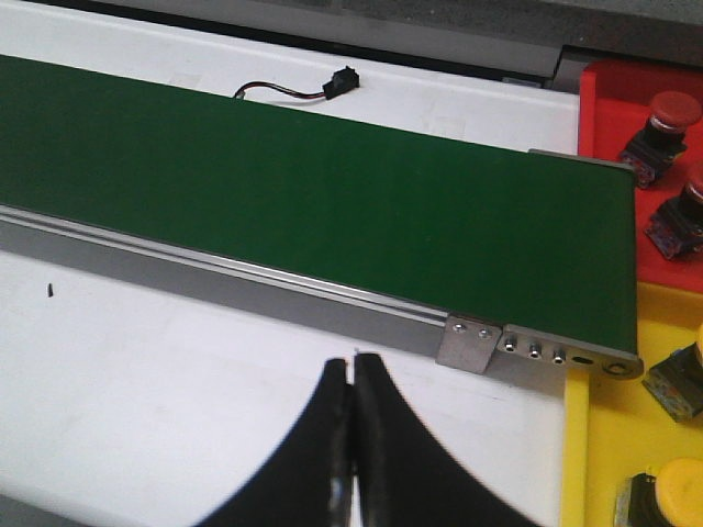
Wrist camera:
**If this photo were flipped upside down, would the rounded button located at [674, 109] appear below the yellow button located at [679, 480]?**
Yes

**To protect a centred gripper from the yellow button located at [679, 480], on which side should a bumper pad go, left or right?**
Right

